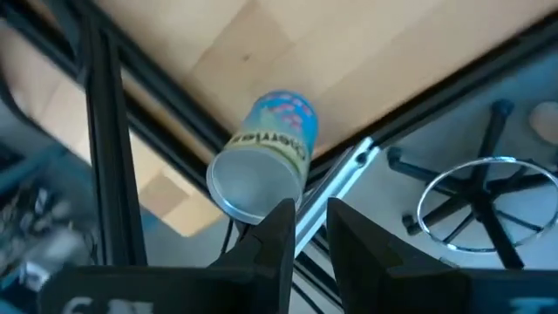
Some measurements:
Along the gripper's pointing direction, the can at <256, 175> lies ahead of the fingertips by 7.9 centimetres.
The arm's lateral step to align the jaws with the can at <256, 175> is 2.7 centimetres to the left.
